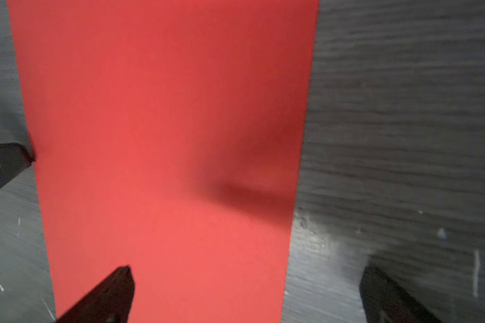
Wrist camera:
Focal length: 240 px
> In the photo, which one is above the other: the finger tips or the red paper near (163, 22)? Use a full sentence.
The red paper near (163, 22) appears above the finger tips in the photo.
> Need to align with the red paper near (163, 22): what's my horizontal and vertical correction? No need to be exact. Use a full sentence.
You point straight at the red paper near (163, 22) after moving 4 cm to the left and 8 cm up.
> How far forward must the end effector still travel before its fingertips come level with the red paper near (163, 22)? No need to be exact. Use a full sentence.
Along the tool axis, the red paper near (163, 22) sits beyond the tool tip by 6 cm.
